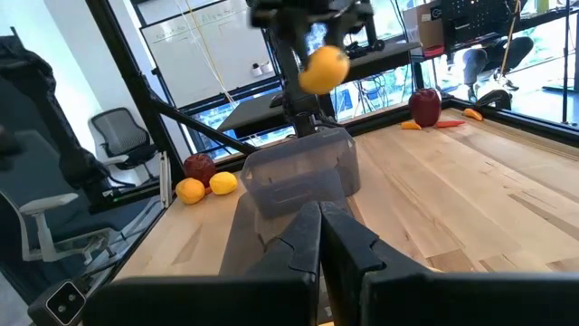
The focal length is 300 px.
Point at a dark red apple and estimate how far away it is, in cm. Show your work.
Location: (425, 99)
Opposite edges: (425, 89), (425, 126)
Size in pixels = 126 − 89 = 37 px
True size ≈ 8.2 cm
Depth = focal length × true size / size in pixels = 300 × 8.2 / 37 = 66.5 cm
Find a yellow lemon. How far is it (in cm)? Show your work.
Location: (223, 181)
Opposite edges: (210, 183), (236, 183)
Size in pixels = 236 − 210 = 26 px
True size ≈ 5.7 cm
Depth = focal length × true size / size in pixels = 300 × 5.7 / 26 = 65.8 cm
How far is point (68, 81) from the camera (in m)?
2.949
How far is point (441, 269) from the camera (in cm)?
29.5
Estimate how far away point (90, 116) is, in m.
3.135
